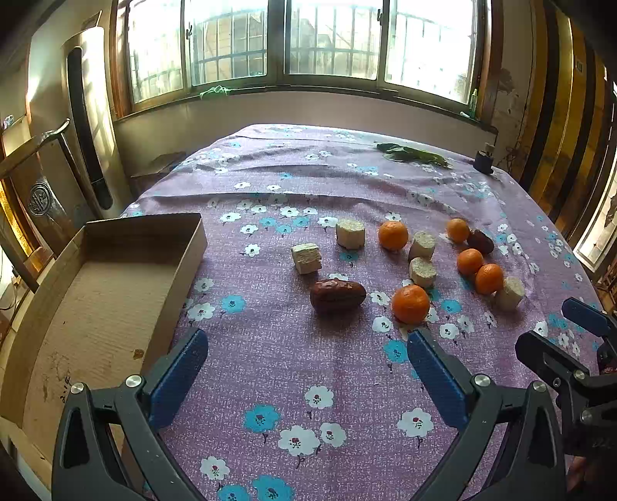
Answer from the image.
Depth comparison of the spot at pixel x=334, y=96 and the spot at pixel x=213, y=267: the farther is the spot at pixel x=334, y=96.
The nearer to the camera, of the spot at pixel x=422, y=209 and the spot at pixel x=116, y=187, is the spot at pixel x=422, y=209.
In this image, the depth of the spot at pixel x=369, y=263 is roughly 0.247 meters.
The distance between the lens and the spot at pixel x=291, y=86 is 1.055 meters.
Looking through the camera, the spot at pixel x=160, y=87 is about 1.213 meters away.
The spot at pixel x=213, y=267 and the spot at pixel x=116, y=187 are 1.840 meters apart.
